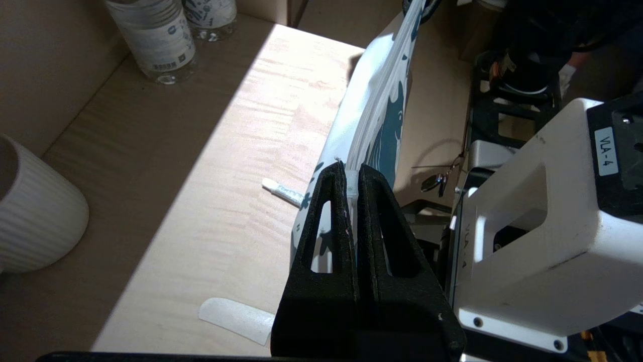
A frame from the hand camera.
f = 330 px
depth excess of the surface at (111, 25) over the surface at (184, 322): 0.089 m.
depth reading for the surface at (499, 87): 0.562 m.
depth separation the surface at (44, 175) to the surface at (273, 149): 0.109 m.
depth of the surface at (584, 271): 0.244 m.
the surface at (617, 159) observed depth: 0.223 m.
